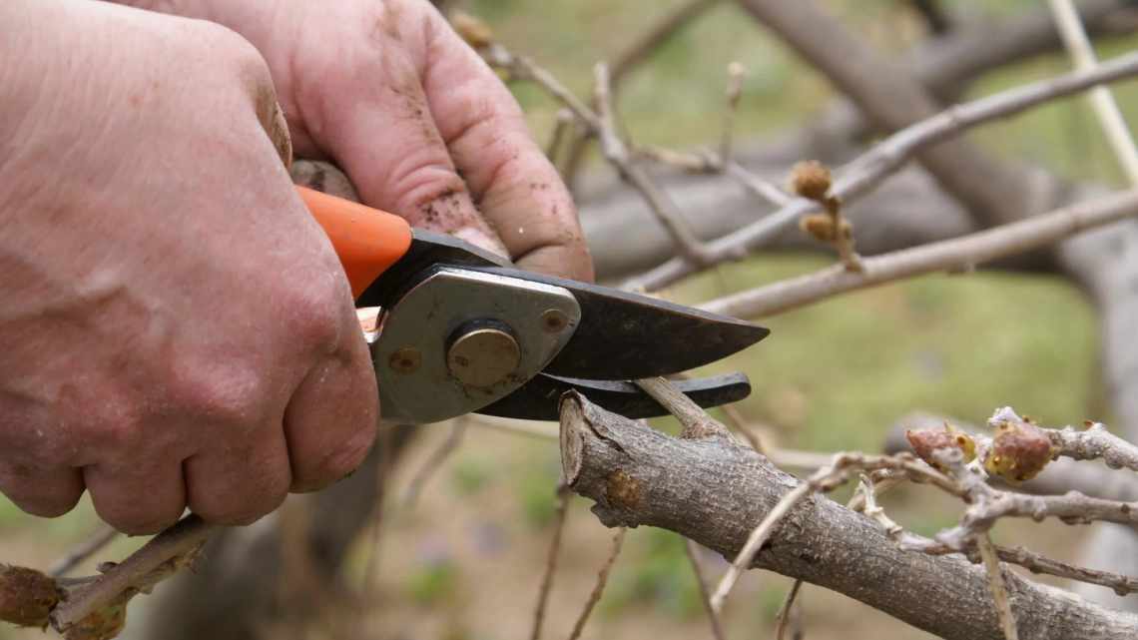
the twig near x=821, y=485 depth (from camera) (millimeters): 392
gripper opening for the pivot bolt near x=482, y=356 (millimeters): 19
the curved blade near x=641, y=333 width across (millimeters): 21
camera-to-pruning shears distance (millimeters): 478
